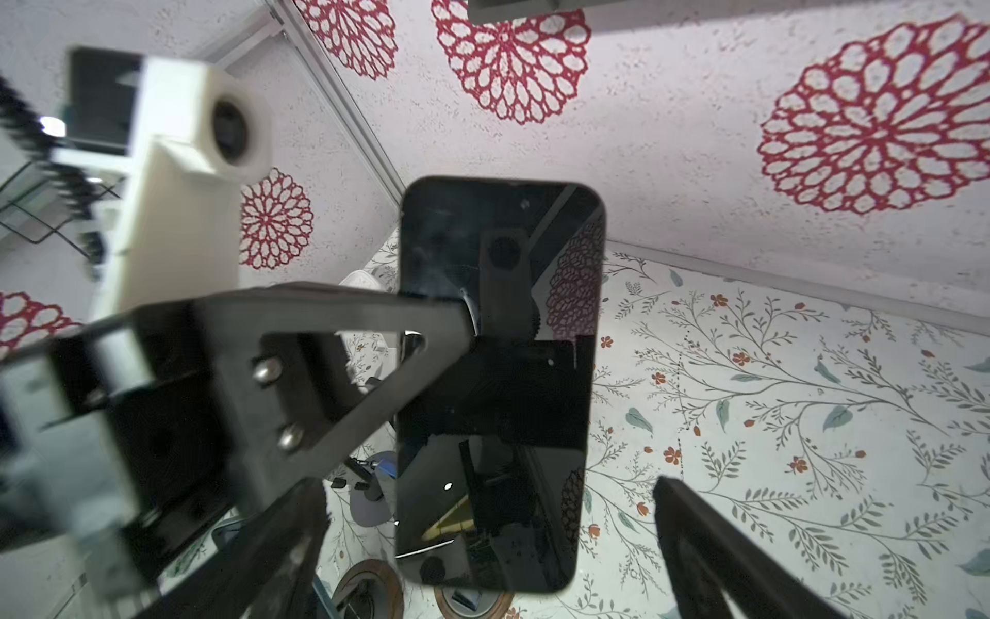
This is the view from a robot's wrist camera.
Would the hand remain short of the raised phone at (497, 387) following a 9.8 centimetres forward move along its axis?
No.
